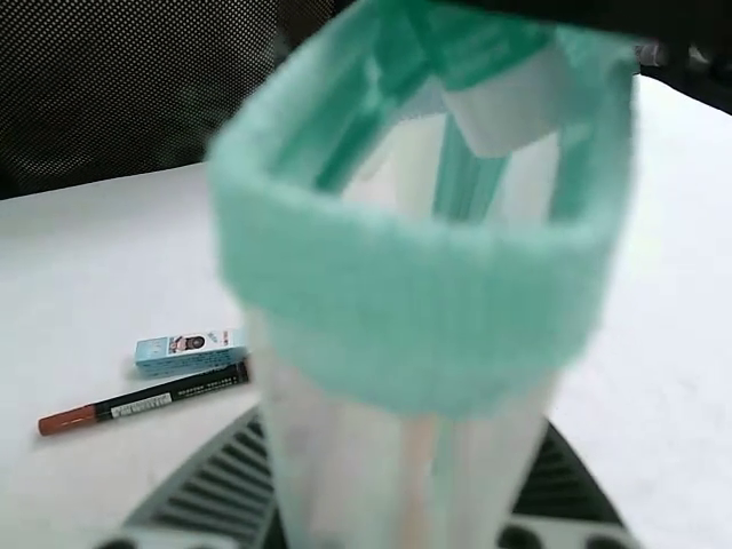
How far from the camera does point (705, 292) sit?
359 millimetres

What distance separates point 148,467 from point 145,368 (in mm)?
58

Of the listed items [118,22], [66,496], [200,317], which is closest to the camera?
[66,496]

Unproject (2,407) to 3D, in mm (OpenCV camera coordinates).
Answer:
(-190, 69, 269)

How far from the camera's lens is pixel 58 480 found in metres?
0.240

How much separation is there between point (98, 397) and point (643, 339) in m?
0.319

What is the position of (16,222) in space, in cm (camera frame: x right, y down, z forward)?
(-26.4, -4.0, 38.9)

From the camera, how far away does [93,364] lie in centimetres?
29.3

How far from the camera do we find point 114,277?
1.141 ft

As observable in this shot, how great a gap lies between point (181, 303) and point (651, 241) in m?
0.349

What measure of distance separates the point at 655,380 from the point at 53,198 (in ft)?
1.479

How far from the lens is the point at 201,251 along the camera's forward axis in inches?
14.69

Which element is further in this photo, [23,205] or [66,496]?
[23,205]

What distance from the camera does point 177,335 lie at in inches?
12.25

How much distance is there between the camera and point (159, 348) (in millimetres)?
287

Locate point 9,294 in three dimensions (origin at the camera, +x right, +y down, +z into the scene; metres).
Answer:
(-0.229, 0.012, 0.332)

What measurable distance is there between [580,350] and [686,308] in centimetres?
9.8

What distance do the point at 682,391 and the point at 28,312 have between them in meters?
0.391

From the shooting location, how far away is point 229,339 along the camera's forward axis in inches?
11.56

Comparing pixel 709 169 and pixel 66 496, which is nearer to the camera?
pixel 66 496

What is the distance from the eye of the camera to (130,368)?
0.292m

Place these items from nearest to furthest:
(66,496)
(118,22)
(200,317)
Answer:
(66,496), (200,317), (118,22)
